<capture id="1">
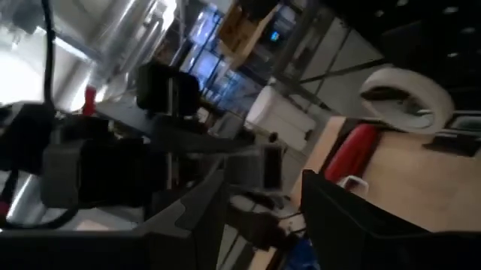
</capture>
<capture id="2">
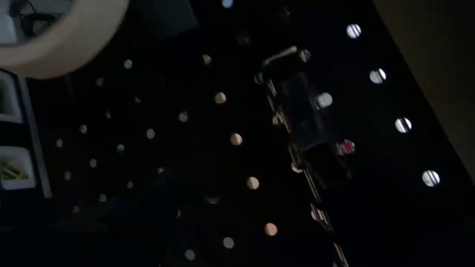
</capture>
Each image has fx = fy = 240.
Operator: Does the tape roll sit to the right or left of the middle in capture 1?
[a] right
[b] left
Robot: [a]
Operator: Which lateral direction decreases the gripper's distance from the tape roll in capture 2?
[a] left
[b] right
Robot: [a]
